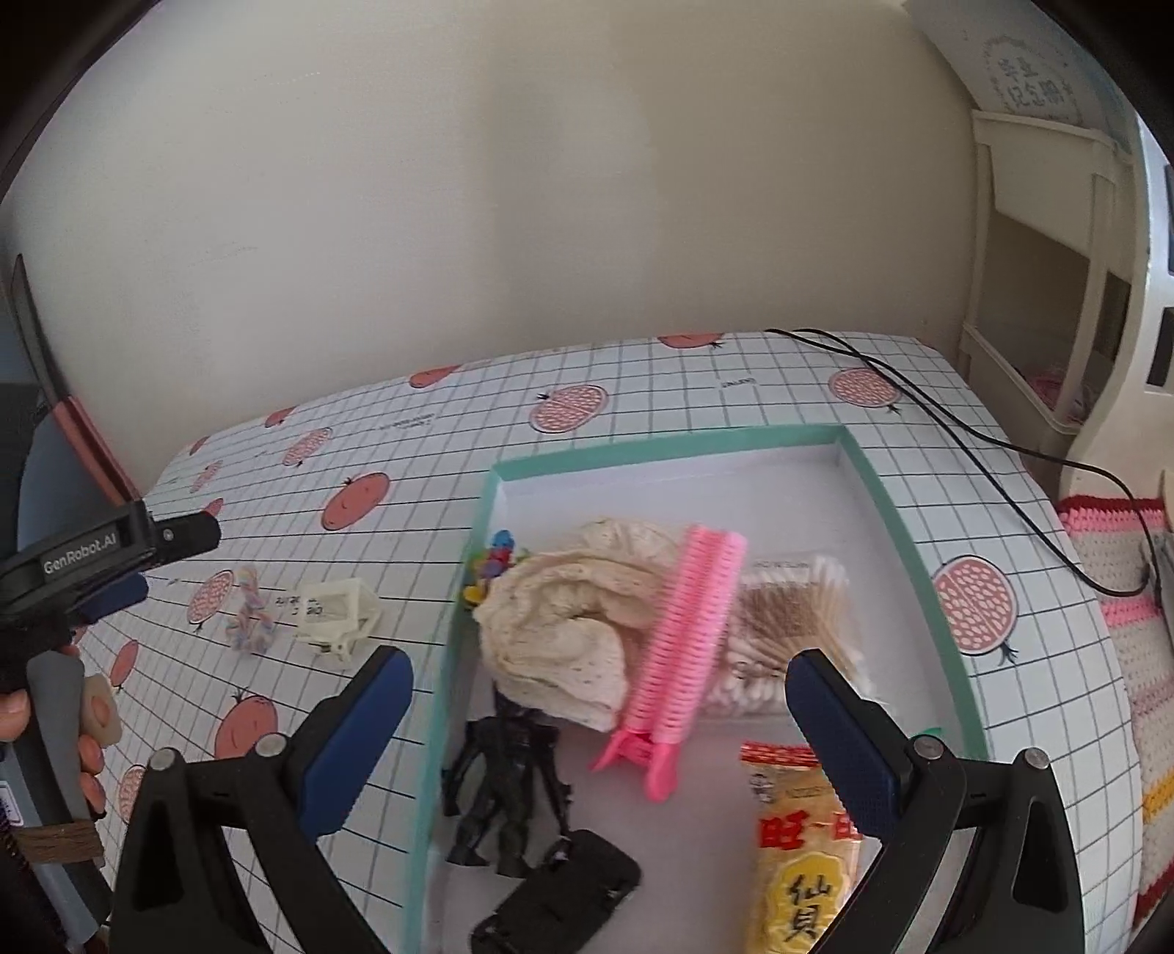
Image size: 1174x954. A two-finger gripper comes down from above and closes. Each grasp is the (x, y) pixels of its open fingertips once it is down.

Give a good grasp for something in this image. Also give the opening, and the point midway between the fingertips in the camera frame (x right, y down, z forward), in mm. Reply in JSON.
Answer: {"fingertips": [[307, 671], [382, 580]], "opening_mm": 76, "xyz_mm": [-152, 65, 239]}

